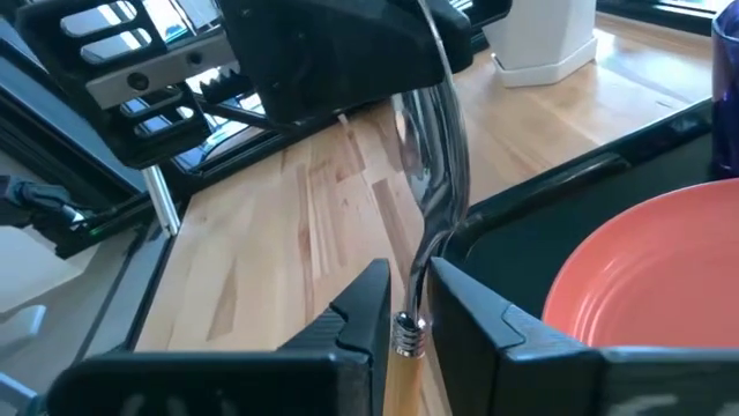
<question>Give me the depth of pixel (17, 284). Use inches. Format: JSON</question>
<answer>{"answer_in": 88.2}</answer>
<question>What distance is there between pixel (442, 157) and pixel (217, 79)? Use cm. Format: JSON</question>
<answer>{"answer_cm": 9.8}</answer>
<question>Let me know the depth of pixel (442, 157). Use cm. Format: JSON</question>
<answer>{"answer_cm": 10.3}</answer>
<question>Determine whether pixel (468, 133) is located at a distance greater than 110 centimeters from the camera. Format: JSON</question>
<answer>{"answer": false}</answer>
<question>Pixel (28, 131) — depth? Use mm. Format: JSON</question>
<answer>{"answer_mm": 2140}</answer>
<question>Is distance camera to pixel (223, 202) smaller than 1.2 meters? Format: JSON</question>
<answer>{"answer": true}</answer>
